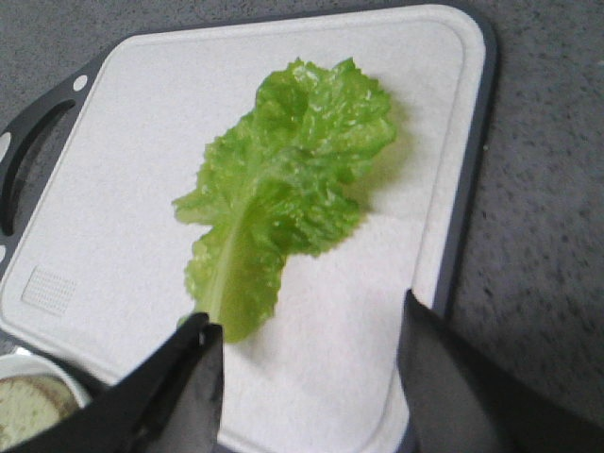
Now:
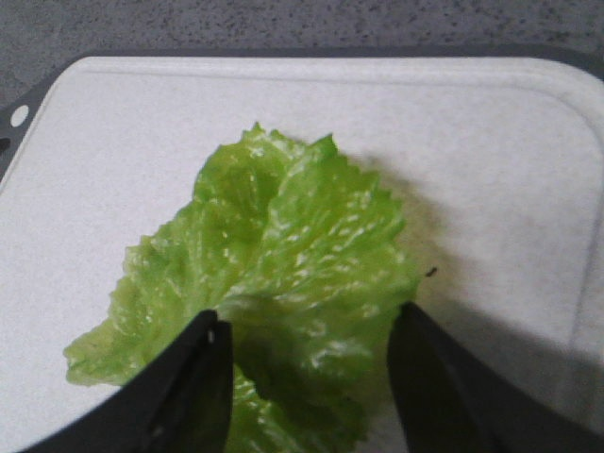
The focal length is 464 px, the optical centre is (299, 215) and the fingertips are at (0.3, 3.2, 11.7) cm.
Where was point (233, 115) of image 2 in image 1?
[252, 58]
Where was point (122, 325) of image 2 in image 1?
[205, 190]
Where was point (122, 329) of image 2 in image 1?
[205, 193]
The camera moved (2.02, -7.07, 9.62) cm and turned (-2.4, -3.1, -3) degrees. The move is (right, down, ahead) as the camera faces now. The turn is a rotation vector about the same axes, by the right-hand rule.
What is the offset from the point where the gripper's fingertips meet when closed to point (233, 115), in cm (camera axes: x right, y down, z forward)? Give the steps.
Same point in image 1: (252, 58)
Lens distortion: small
Without the rotation = (252, 58) rotated by (2.4, 3.1, 3) degrees = (286, 35)
Parallax in y = 35 - 115 = -80 px
Pixels from centre = 35 - 215 = -180 px
Depth = (focal length · move down - pixels from centre · move ahead) / parallax = (464 · (-7.07) - (-180) · 9.62) / (-80) = (-3280.48 - (-1731.6)) / (-80) = -1548.88 / (-80) = 19.4 cm
Right of the camera = (x - centre x) · depth / focal length = (233 - 299) · 19.4 / 464 = -2.8 cm
Down from the camera = (y - centre y) · depth / focal length = (115 - 215) · 19.4 / 464 = -4.2 cm
Offset = (right, down, depth) - fingertips = (-2.8, -4.2, 19.4) - (0.3, 3.2, 11.7) = (-3.1, -7.4, 7.7) cm
Would closing now pinch that exact spot? no
